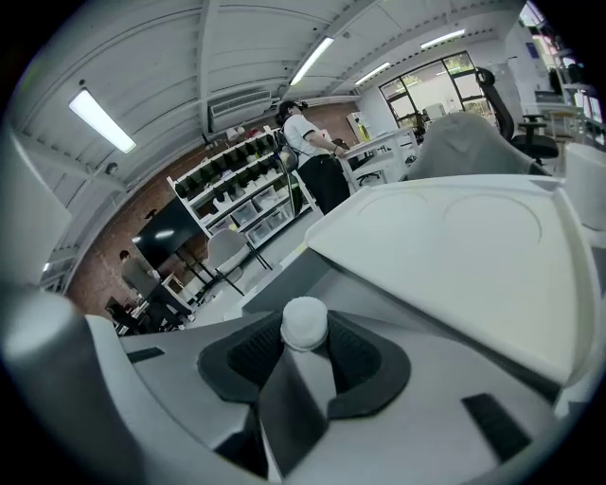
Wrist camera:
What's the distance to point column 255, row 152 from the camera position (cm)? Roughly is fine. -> Maybe 241 cm.
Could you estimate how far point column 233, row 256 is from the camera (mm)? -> It's roughly 1440 mm from the lens.
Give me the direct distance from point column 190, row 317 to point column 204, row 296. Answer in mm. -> It's about 510 mm.
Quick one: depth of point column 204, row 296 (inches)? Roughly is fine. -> Looks like 95 in.
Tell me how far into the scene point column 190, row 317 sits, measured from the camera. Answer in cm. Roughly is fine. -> Point column 190, row 317 sits about 196 cm away.
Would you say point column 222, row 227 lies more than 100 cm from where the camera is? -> Yes
